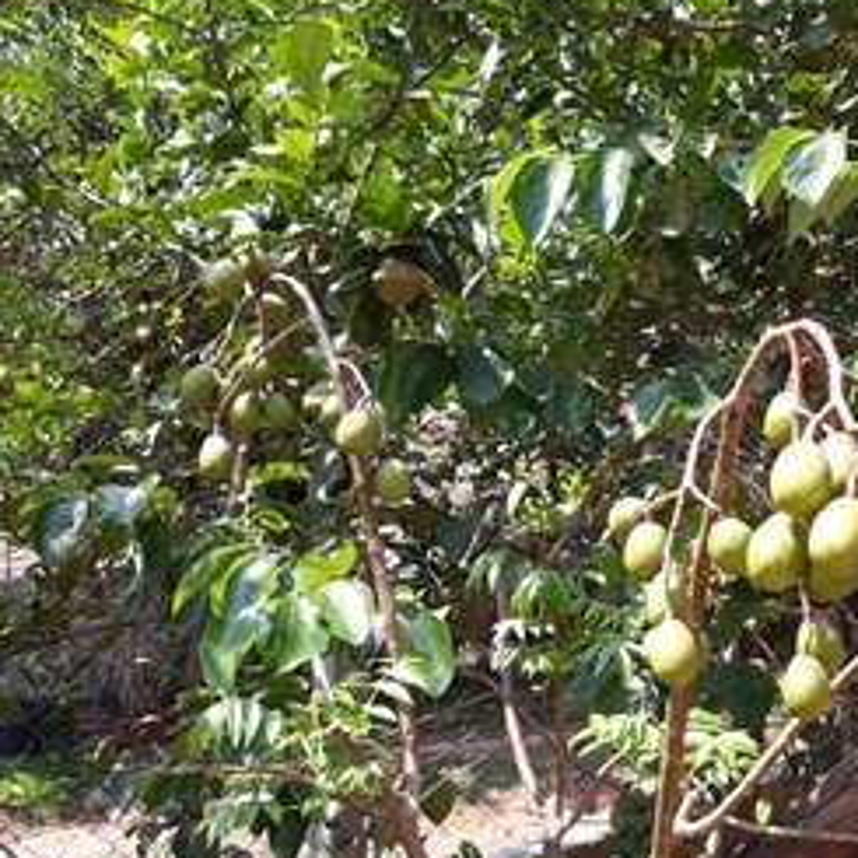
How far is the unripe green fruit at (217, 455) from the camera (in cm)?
135.4
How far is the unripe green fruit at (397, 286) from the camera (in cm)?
146.4
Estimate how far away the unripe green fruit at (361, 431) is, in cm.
123.5
